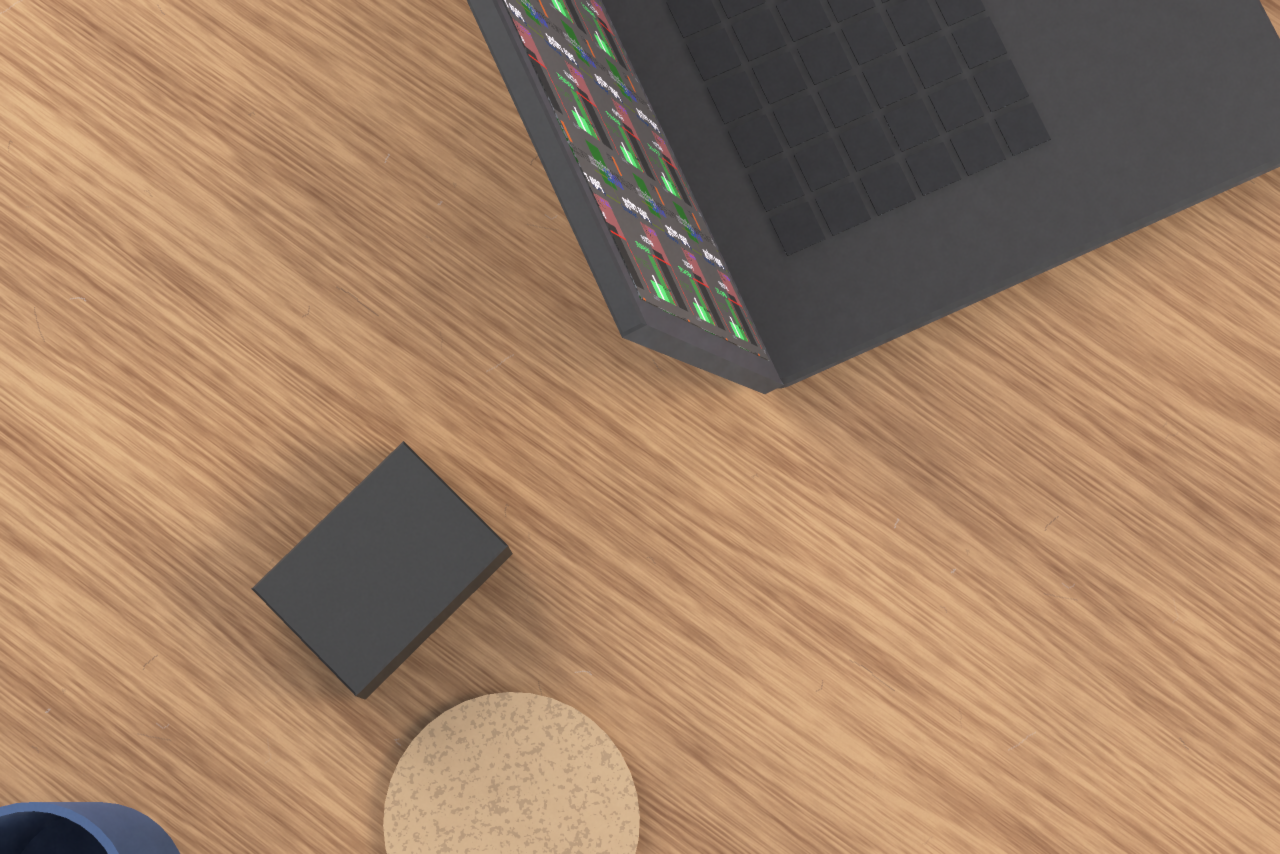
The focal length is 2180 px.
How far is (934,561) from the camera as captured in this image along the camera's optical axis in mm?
819

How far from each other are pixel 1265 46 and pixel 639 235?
0.309 m

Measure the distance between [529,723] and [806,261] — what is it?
202 millimetres

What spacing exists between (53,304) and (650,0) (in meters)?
0.258

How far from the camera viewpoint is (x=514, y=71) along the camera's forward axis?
2.048 ft

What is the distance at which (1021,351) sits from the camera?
832mm

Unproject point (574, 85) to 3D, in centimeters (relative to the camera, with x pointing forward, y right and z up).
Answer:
(68.4, -2.1, 10.7)

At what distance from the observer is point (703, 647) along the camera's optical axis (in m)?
0.814

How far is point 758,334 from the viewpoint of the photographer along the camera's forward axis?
820 millimetres

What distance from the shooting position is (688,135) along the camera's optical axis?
0.835 metres

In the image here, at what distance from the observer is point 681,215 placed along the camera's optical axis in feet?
2.533

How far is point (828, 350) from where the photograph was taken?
0.821 m

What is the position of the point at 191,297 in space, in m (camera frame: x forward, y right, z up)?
(0.838, -0.172, 0.050)

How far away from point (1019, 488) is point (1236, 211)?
0.138 meters

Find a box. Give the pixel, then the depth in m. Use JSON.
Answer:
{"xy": [382, 571], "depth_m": 0.791}
